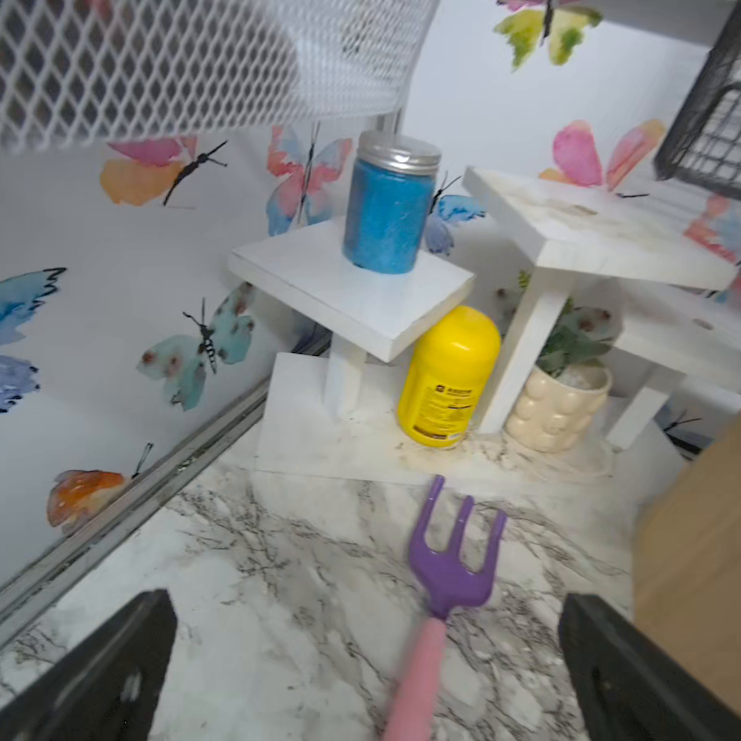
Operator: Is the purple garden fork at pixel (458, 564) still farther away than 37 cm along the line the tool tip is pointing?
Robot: no
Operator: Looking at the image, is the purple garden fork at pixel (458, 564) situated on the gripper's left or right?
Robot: right
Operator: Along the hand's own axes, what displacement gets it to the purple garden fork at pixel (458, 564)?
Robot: right: 7.3 cm / down: 18.5 cm / forward: 17.0 cm
